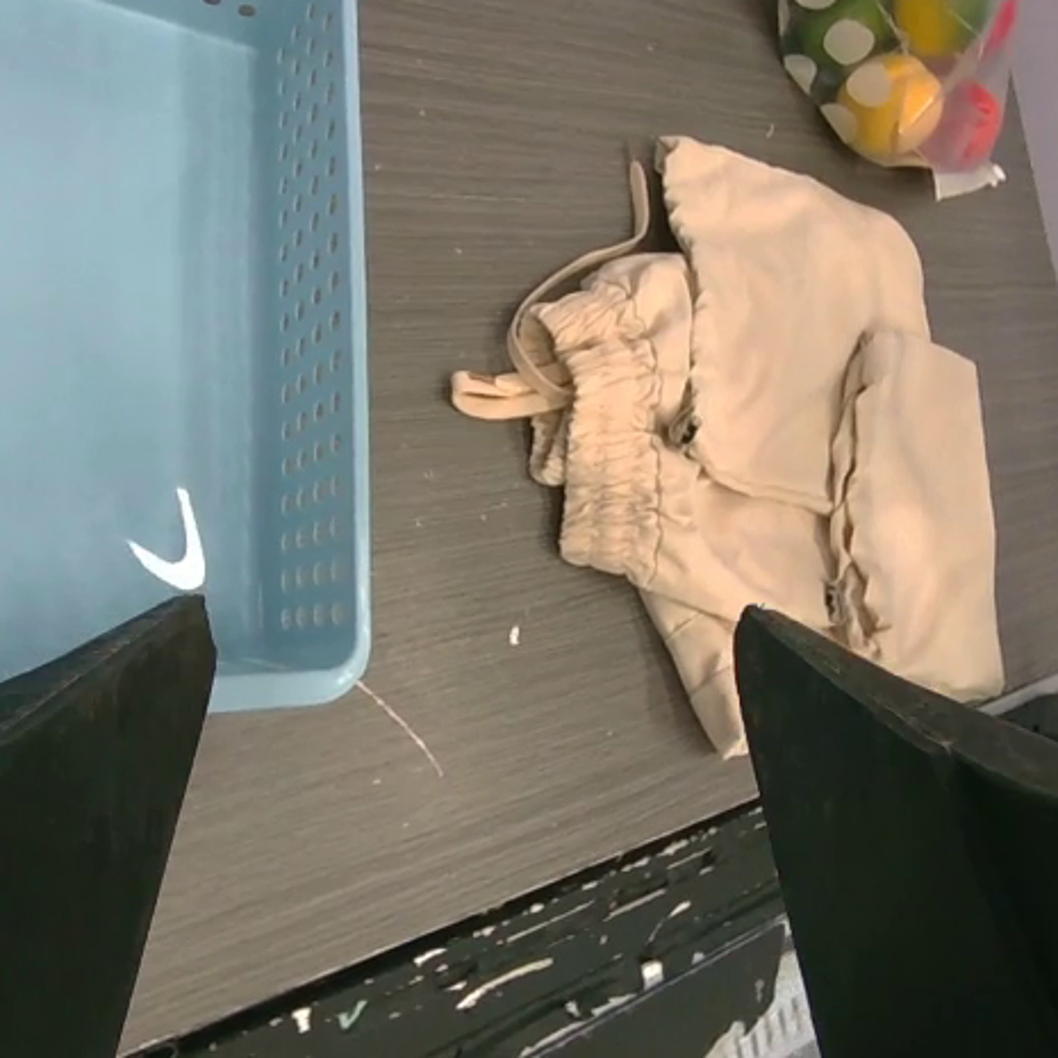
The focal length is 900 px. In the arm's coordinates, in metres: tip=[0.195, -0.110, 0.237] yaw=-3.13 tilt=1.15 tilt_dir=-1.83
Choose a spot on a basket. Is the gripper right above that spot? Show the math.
Basket: pixel (62, 381)
Going straight down, the gripper lands at: (174, 657)
Offset right in the image ≈ -0.049 m
Offset up in the image ≈ 0.101 m
Image right, in the arm's axes = (cos(yaw), sin(yaw)) = (cos(-3.13), sin(-3.13)) = (-1.000, -0.012)
Image up, in the arm's axes = (-sin(yaw), cos(yaw)) = (0.012, -1.000)
Move = offset right * image right + offset up * image up = -0.049 * (-1.000, -0.012) + 0.101 * (0.012, -1.000) = (0.050, -0.100) m
Target = tip + move = (0.195, -0.110) + (0.050, -0.100) = (0.245, -0.210) m
Distance to move = sqrt(0.050^2 + (-0.100)^2) = 0.112 m
Lined up (within 0.02 m)? 0.112 >= 0.02, so no
